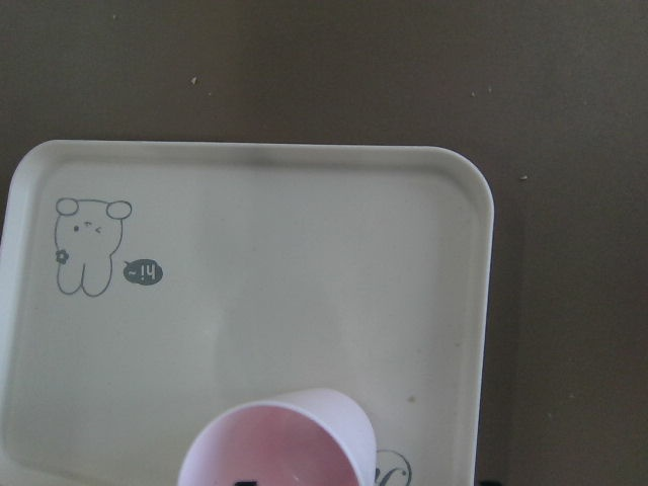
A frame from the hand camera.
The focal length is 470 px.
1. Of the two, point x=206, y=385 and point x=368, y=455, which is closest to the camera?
point x=368, y=455
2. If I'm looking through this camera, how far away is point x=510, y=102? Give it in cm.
25 cm
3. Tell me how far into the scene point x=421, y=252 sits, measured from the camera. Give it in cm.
25 cm
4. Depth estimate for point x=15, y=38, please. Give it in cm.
34 cm
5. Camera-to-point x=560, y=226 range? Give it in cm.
24 cm
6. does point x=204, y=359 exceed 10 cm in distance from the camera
yep
